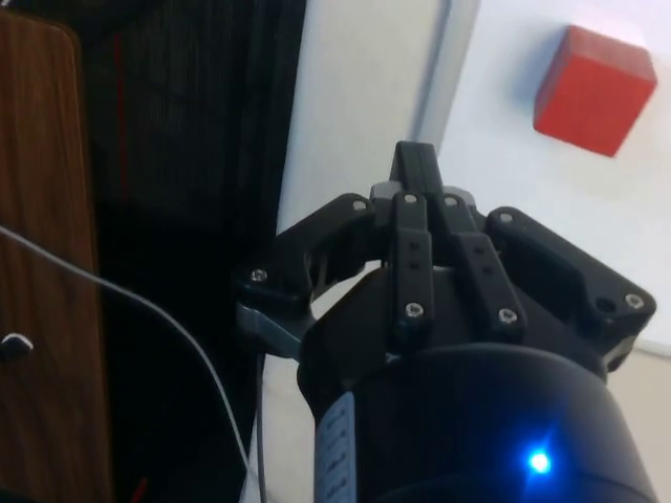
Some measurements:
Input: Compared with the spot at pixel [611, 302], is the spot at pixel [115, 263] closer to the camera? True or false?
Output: false
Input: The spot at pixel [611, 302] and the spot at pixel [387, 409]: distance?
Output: Straight line: 73 millimeters.
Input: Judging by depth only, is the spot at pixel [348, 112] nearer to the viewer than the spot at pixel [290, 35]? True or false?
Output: true
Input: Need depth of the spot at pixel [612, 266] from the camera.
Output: The depth is 493 millimeters.
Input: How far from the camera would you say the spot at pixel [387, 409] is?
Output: 114 millimeters from the camera.
